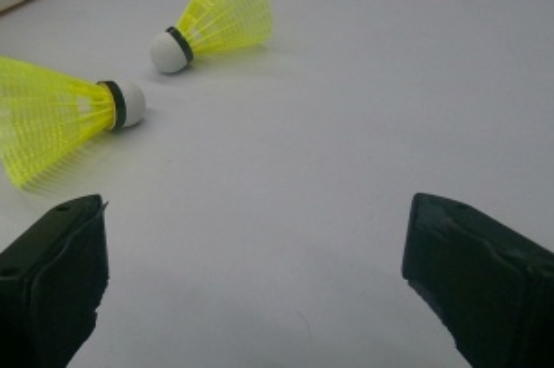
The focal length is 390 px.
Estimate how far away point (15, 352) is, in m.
0.063
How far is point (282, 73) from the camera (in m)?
0.265
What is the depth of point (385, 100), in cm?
23.7
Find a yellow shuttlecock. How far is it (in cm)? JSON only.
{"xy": [51, 109], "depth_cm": 19.0}
